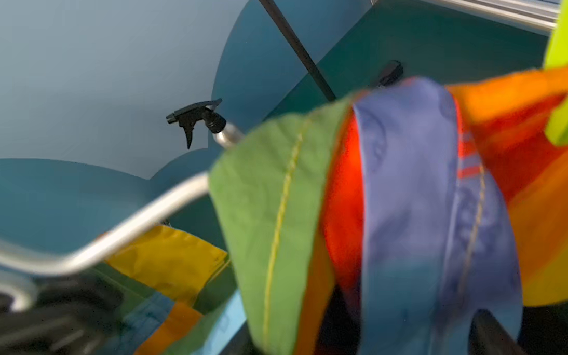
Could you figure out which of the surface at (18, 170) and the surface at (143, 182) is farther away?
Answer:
The surface at (143, 182)
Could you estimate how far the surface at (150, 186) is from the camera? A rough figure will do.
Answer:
Approx. 829 mm
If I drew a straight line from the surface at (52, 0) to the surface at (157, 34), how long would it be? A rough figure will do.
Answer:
Approx. 147 mm
